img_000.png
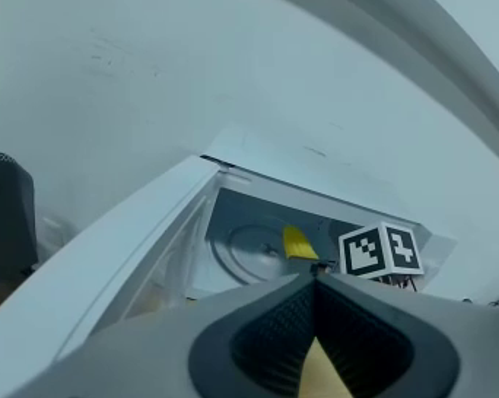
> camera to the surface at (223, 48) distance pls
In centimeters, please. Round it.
~50 centimeters
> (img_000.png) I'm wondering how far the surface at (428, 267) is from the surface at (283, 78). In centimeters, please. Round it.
~56 centimeters
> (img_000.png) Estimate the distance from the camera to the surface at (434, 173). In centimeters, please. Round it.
~64 centimeters
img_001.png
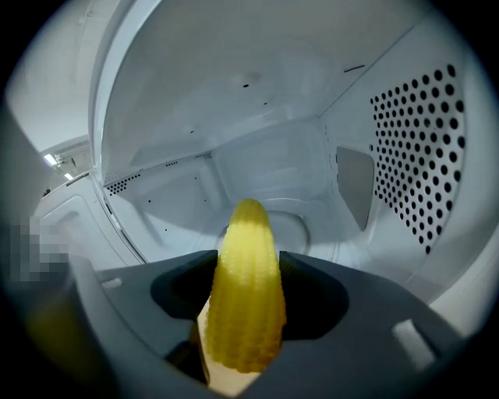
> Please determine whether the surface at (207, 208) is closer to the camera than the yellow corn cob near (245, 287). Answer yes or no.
No
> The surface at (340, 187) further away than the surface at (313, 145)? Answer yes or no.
No
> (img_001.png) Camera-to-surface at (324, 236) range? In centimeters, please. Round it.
~15 centimeters
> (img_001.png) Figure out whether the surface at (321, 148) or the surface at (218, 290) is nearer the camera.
The surface at (218, 290)
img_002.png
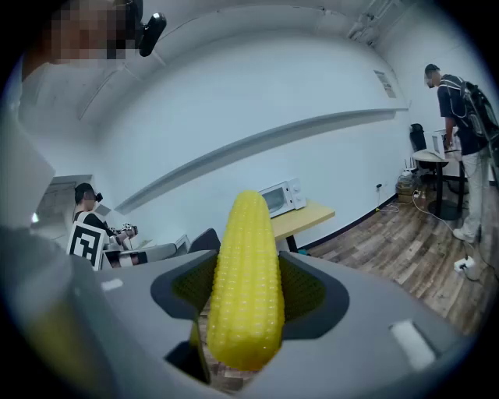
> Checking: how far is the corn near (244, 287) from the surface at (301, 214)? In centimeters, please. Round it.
~87 centimeters
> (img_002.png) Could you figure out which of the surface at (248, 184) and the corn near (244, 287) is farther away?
The surface at (248, 184)
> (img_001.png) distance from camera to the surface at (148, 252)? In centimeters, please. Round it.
~15 centimeters
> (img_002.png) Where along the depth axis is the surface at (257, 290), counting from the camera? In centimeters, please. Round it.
~6 centimeters
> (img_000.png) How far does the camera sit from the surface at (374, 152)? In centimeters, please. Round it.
~61 centimeters
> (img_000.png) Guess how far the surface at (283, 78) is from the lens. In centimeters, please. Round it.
~53 centimeters
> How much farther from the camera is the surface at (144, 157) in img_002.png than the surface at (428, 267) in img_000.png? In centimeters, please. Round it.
84 centimeters
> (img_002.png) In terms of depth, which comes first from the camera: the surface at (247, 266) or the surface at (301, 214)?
The surface at (247, 266)
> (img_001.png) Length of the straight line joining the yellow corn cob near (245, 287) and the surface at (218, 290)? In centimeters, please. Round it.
~2 centimeters
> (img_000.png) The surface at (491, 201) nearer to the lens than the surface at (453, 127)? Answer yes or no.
No
